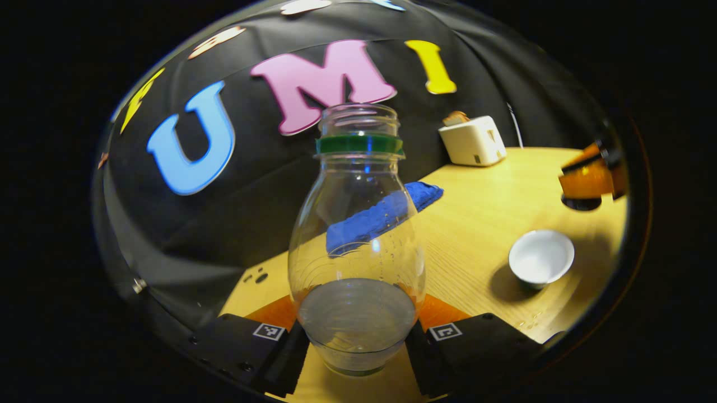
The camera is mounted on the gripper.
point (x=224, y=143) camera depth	34.1 cm
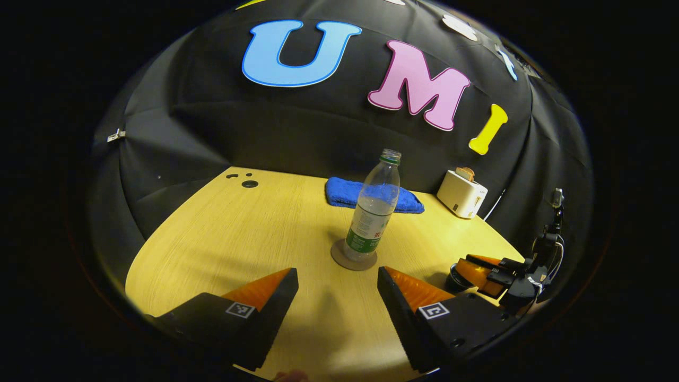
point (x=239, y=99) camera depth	38.6 cm
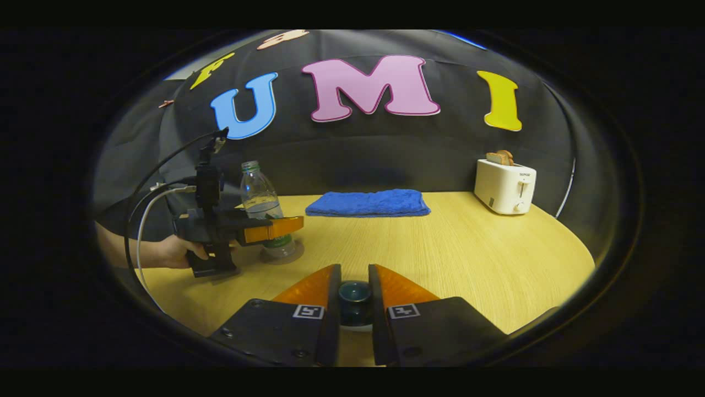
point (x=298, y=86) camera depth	47.9 cm
